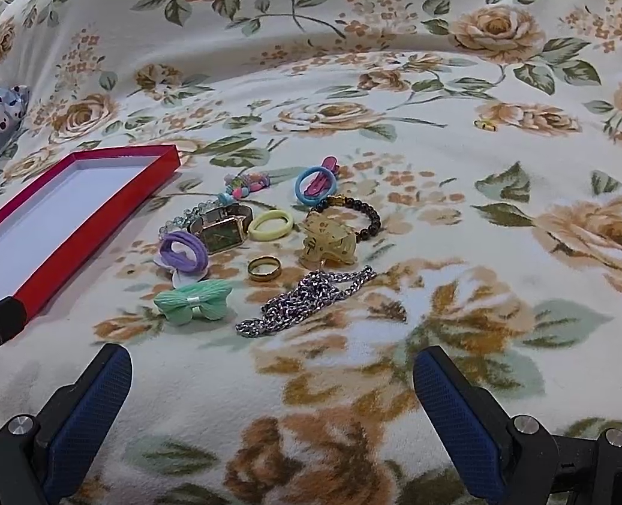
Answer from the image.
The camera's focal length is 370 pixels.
Q: Depth reading at pixel x=279, y=314? Use cm. Tell me briefly.
A: The depth is 21.9 cm.
Q: Of the square-faced gold watch @ x=224, y=232 and pixel x=240, y=126, which one is farther from the camera? Tell me briefly.
A: Probably pixel x=240, y=126.
Q: Nearer to camera: the mint fabric bow @ x=194, y=302, or pixel x=158, y=480? Tell me briefly.
A: Pixel x=158, y=480 is nearer.
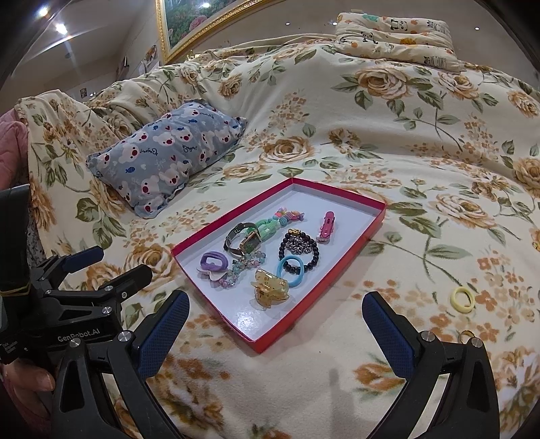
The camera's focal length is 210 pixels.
Q: Depth reading at the blue bear-print pillow @ x=168, y=145? Use cm. Tell me briefly.
A: The depth is 56.2 cm.
Q: Of the pink clip @ x=326, y=225 and pixel x=171, y=67, which one is farther from the camera? Tell me briefly.
A: Probably pixel x=171, y=67.
Q: Nearer to camera: pixel x=449, y=251, or pixel x=255, y=163? Tell me briefly.
A: Pixel x=449, y=251 is nearer.
